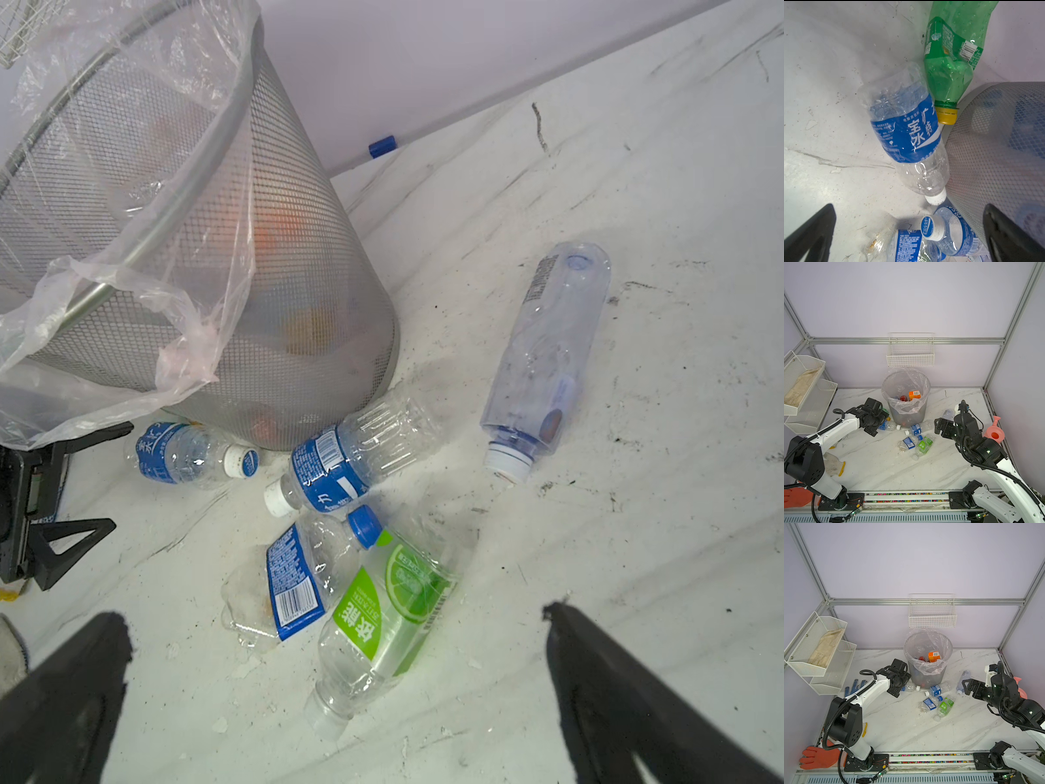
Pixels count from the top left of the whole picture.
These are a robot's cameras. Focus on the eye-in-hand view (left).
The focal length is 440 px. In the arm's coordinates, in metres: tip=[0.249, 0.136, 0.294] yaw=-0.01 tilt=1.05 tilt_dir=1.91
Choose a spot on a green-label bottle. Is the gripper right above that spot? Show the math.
Green-label bottle: at (382, 625)
Spot straight below the gripper: (525, 626)
Gap right in the picture ~ -0.084 m
Gap up in the picture ~ 0.001 m
Picture right, in the arm's axes = (cos(yaw), sin(yaw)) = (cos(-0.01), sin(-0.01)) = (1.000, -0.010)
Picture up, in the arm's axes = (-sin(yaw), cos(yaw)) = (0.010, 1.000)
Move = gap right * picture right + gap up * picture up = -0.084 * (1.000, -0.010) + 0.001 * (0.010, 1.000) = (-0.084, 0.002) m
Goal = tip + move = (0.249, 0.136) + (-0.084, 0.002) = (0.165, 0.138) m
Distance to move = sqrt((-0.084)**2 + 0.002**2) = 0.084 m
Lined up (within 0.02 m)? 0.084 >= 0.02, so no
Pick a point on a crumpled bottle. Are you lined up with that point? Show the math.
Crumpled bottle: at (294, 577)
Spot straight below the gripper: (525, 626)
Gap right in the picture ~ -0.172 m
Gap up in the picture ~ 0.035 m
Picture right, in the arm's axes = (cos(yaw), sin(yaw)) = (cos(-0.01), sin(-0.01)) = (1.000, -0.010)
Picture up, in the arm's axes = (-sin(yaw), cos(yaw)) = (0.010, 1.000)
Move = gap right * picture right + gap up * picture up = -0.172 * (1.000, -0.010) + 0.035 * (0.010, 1.000) = (-0.172, 0.037) m
Goal = tip + move = (0.249, 0.136) + (-0.172, 0.037) = (0.077, 0.173) m
Distance to move = sqrt((-0.172)**2 + 0.037**2) = 0.176 m
Lined up (within 0.02 m)? 0.176 >= 0.02, so no
